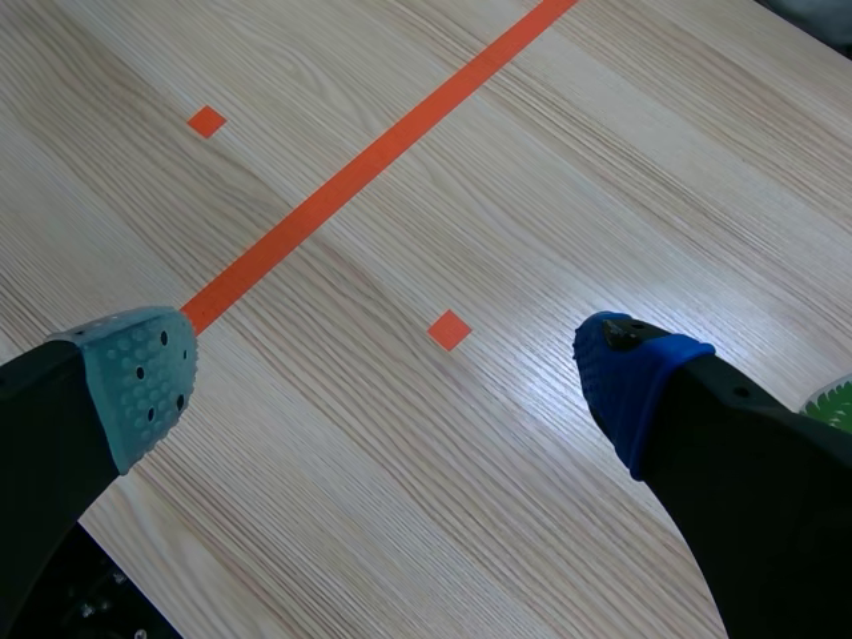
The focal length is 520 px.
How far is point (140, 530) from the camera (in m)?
0.27
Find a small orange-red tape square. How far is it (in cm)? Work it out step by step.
Position in the image: (450, 330)
Opposite edges: (436, 343), (459, 319)
Span in the image = √((459 − 436)² + (343 − 319)²) = 33 px
Actual span ≈ 2.0 cm
Depth = focal length × actual span ÷ span in the image = 520 × 2.0 ÷ 33 = 31.5 cm
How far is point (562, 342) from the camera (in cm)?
31.8
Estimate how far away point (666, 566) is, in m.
0.28
